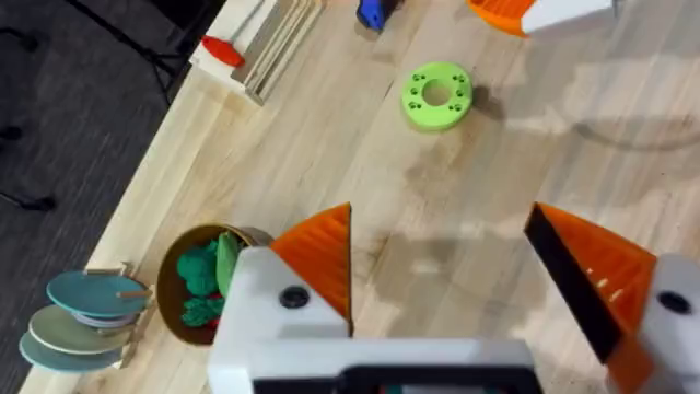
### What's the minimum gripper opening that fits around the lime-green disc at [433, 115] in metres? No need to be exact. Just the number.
0.09

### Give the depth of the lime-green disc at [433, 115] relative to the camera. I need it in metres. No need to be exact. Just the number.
0.50

